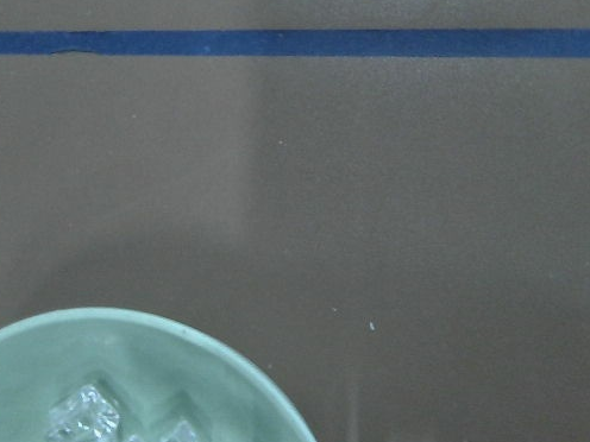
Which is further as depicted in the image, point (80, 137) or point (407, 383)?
point (80, 137)

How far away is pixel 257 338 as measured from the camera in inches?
7.68

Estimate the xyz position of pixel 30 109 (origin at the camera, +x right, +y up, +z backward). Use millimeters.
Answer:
(-107, 45, -217)

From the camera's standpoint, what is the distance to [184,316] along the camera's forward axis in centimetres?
20.0

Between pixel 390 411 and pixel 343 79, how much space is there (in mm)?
118

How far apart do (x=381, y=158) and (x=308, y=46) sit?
1.96 inches

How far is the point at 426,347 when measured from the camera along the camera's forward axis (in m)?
0.187

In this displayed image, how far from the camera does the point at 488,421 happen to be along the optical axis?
0.597ft

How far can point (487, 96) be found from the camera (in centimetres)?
19.3

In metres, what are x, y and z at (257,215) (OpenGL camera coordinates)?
(-0.014, 0.002, -0.200)

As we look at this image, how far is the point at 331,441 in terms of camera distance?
18.8cm

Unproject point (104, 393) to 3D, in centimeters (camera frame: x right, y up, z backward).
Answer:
(-6.7, -6.1, -18.9)

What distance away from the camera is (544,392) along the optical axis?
0.181 metres

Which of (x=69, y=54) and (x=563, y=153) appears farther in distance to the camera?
(x=69, y=54)

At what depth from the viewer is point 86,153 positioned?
212mm

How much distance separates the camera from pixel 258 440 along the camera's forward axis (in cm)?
18.7

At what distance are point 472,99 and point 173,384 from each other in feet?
0.469

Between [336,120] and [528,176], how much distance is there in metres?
0.068

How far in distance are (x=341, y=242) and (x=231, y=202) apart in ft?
0.141

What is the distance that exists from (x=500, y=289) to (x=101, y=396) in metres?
0.141
